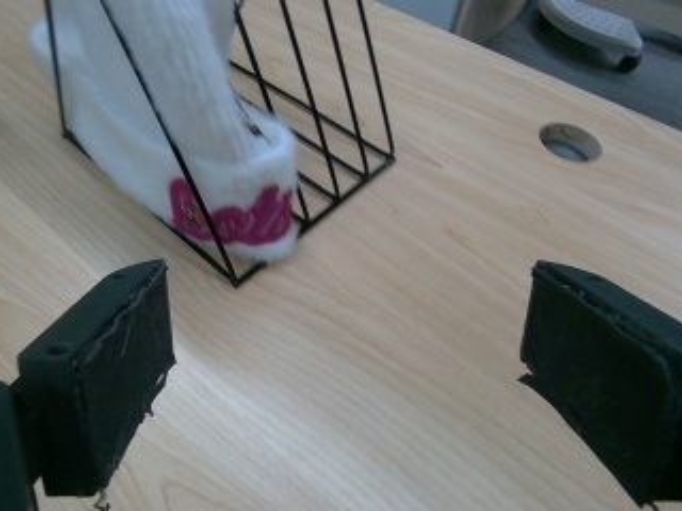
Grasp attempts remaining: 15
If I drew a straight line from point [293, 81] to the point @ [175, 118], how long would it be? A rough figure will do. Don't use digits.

twenty-one centimetres

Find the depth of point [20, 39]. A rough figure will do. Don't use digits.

forty centimetres

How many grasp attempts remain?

15 grasp attempts.

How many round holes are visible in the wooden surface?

One.

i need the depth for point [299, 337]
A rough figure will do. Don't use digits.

twenty-five centimetres

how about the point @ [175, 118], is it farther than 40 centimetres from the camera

no

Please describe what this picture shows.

A robot's gripper with two dark jaws is positioned over a light wooden surface, near a black wire rack holding a fuzzy white fabric item with a magenta decoration.

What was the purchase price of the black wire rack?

The photo cannot show that.

